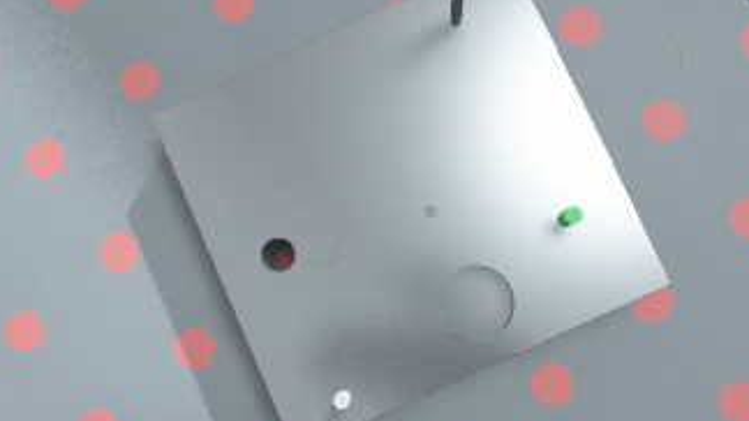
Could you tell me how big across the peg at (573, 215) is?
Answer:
0.3 inches.
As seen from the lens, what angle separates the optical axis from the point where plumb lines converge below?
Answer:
8 deg.
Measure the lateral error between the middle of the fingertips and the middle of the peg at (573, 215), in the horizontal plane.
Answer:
3.5 inches.
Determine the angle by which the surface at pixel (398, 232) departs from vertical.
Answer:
90 deg.
